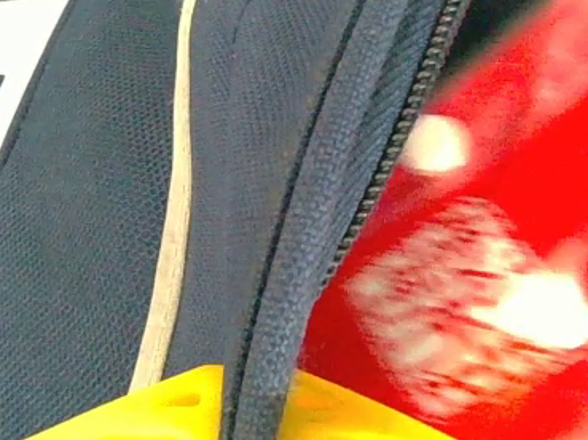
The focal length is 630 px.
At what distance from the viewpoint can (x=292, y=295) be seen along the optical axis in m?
0.07

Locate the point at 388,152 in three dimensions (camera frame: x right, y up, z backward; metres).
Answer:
(0.012, 0.009, -0.081)

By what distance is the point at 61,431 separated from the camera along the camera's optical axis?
70 millimetres

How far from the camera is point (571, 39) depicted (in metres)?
0.13

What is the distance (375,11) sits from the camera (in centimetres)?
7.7

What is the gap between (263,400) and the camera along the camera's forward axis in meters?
0.07

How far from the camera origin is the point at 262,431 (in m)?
0.07

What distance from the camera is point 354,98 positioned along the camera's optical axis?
0.245ft

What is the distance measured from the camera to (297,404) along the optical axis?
0.08 m

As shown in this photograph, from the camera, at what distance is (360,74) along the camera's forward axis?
75mm
